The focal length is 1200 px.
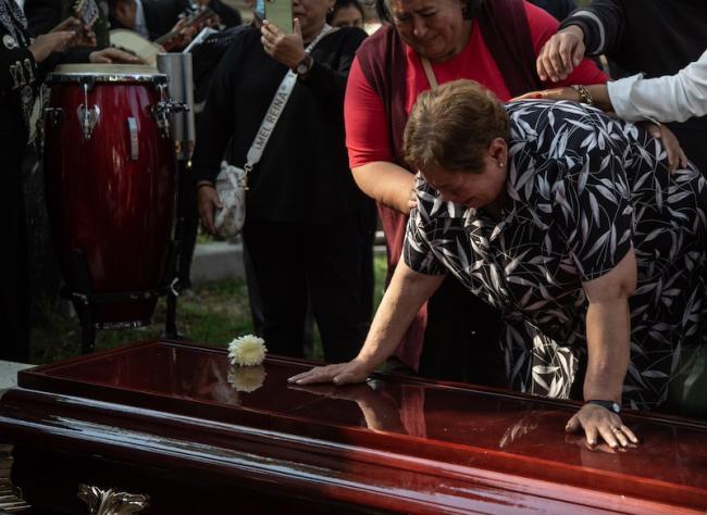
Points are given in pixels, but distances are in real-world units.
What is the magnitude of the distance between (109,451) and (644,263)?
3.76 ft

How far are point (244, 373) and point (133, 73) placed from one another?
155 centimetres

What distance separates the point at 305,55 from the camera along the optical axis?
11.0 ft

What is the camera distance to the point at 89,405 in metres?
2.48

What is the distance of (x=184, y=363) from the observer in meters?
2.81

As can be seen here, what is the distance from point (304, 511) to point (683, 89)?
3.90ft

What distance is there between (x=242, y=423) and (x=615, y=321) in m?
0.73

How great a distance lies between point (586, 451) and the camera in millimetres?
2076

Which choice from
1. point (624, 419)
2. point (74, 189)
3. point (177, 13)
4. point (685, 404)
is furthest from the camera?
point (177, 13)

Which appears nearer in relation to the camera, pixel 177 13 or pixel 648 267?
pixel 648 267

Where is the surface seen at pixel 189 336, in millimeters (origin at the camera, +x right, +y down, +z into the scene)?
(-723, 348, 5309)

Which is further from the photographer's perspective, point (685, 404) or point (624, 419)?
point (685, 404)

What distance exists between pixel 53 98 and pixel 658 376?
88.3 inches

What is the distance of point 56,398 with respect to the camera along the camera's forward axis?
2543 mm

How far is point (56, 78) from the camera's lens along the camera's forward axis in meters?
3.87

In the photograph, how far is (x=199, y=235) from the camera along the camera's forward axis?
24.2ft

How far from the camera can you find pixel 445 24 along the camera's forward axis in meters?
2.74

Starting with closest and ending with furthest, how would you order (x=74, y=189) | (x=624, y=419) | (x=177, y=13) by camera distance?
1. (x=624, y=419)
2. (x=74, y=189)
3. (x=177, y=13)

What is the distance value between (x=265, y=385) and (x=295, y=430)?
35cm

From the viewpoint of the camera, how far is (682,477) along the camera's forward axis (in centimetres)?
193

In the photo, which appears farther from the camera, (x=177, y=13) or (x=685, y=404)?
(x=177, y=13)

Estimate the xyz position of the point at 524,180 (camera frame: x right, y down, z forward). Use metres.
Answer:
(0.32, -0.15, 2.28)

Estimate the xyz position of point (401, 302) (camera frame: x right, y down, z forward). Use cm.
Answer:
(10, 10, 255)
